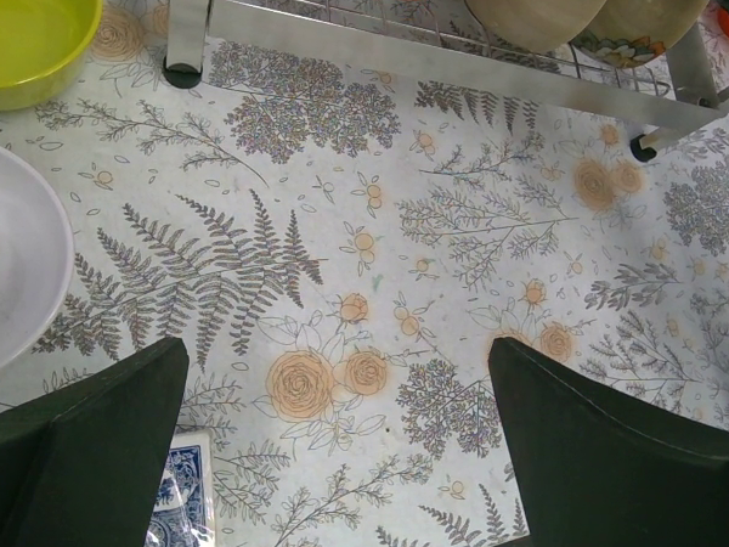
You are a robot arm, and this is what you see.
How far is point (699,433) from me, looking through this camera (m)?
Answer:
0.080
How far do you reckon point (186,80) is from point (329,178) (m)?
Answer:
0.105
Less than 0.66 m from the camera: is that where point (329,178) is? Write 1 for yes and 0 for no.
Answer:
1
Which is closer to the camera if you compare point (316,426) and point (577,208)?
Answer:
point (316,426)
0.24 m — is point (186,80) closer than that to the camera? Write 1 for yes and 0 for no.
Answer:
0
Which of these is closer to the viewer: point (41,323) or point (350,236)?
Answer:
point (41,323)
